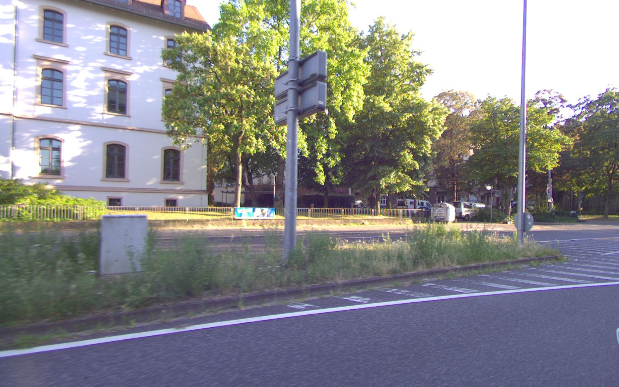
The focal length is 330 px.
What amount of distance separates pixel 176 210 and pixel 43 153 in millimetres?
13289

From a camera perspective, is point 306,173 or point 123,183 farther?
point 306,173

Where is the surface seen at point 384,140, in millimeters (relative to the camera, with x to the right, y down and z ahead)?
(5895, -3969, 25956)

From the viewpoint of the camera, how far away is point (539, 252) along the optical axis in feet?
27.9

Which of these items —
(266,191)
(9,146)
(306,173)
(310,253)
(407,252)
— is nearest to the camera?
(310,253)

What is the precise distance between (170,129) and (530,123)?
29445 mm

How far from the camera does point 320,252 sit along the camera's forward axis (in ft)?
20.0

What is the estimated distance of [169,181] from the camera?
931 inches

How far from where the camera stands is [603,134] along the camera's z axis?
3524 centimetres

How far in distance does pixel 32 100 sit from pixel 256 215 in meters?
14.8

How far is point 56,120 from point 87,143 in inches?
78.6

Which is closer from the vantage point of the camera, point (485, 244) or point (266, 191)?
point (485, 244)

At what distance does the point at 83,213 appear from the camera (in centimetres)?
1726

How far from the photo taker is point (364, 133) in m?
24.9

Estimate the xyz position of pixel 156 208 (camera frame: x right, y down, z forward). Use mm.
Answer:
(-9902, 920, 21452)

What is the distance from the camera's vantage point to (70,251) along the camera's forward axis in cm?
485

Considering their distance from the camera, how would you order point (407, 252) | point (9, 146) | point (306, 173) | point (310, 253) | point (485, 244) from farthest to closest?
point (306, 173), point (9, 146), point (485, 244), point (407, 252), point (310, 253)

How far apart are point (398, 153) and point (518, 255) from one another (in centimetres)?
1799

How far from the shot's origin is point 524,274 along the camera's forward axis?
6565mm

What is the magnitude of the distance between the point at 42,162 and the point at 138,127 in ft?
19.0

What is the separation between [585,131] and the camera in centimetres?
4230

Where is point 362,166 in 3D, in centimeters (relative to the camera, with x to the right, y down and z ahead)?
(421, -206, 2621)
